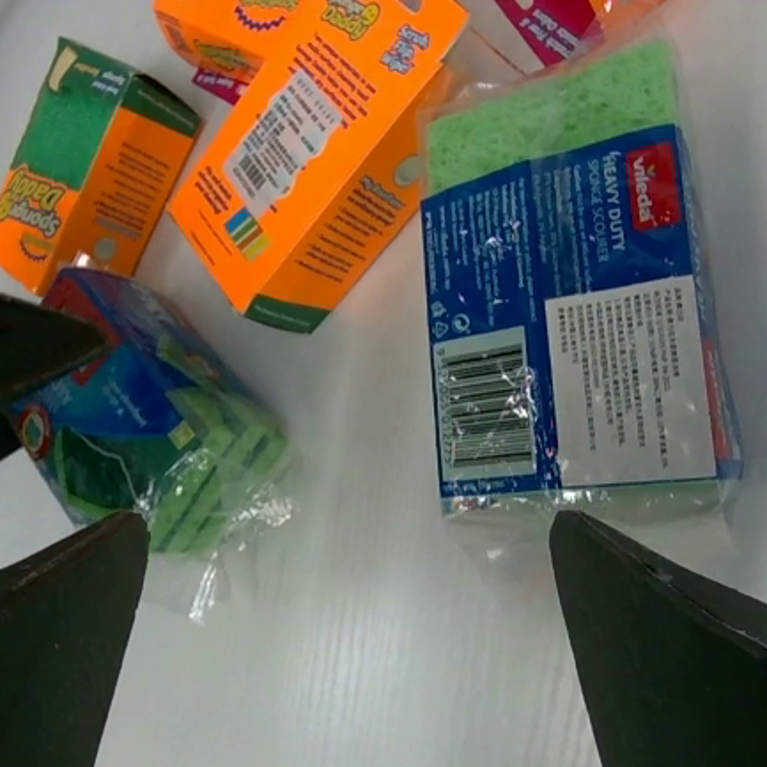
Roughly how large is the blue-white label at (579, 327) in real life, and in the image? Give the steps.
Real size ≈ 8.8 cm
Opposite edges: (566, 155), (591, 485)
Size in pixels = √((591 - 566)² + (485 - 155)²) = 331 px
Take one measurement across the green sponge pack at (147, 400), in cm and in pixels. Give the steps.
Real size ≈ 9.1 cm
Opposite edges: (53, 489), (205, 346)
Size in pixels = √((205 - 53)² + (489 - 346)²) = 209 px
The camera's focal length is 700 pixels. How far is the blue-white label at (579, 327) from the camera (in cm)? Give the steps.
Depth = focal length · real size / size in pixels = 700 · 8.8 / 331 = 18.6 cm
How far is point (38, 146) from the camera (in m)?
0.352
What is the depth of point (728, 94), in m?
0.226
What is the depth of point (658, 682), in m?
0.096
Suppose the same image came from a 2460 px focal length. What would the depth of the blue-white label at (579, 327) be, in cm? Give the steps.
Depth = focal length · real size / size in pixels = 2460 · 8.8 / 331 = 65.4 cm
